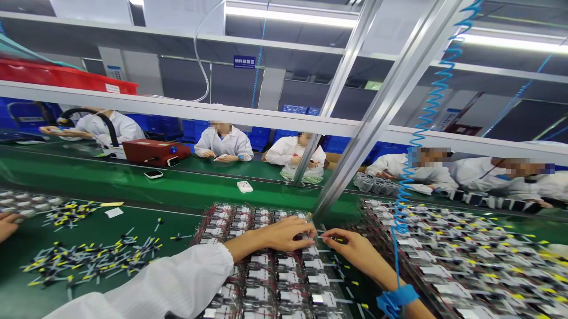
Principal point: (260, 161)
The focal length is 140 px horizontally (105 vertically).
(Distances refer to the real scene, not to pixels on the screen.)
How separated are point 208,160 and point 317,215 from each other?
919 mm

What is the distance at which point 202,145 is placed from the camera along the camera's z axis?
3.917ft

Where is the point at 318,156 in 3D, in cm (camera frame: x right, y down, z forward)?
(47.9, -6.0, 115.9)

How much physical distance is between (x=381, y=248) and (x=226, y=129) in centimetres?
113.4

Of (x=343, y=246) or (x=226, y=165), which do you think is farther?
(x=226, y=165)

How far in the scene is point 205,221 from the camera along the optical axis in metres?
0.38

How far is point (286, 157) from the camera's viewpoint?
101.9 centimetres

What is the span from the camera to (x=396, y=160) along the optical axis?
1.26 meters

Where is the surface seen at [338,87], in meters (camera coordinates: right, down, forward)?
(0.306, -0.383, 0.546)

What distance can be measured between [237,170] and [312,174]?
21.55 inches

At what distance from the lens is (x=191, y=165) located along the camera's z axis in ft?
3.29

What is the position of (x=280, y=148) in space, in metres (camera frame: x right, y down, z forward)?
(0.163, -0.142, 1.125)

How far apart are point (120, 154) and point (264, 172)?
0.98 meters

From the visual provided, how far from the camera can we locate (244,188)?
71.5cm

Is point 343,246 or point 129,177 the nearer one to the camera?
point 343,246

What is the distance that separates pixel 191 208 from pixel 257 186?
35.8cm

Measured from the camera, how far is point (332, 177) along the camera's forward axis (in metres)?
0.41

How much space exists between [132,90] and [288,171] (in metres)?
0.89

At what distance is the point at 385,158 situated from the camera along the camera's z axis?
1.31m

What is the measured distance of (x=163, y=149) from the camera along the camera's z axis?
32.54 inches
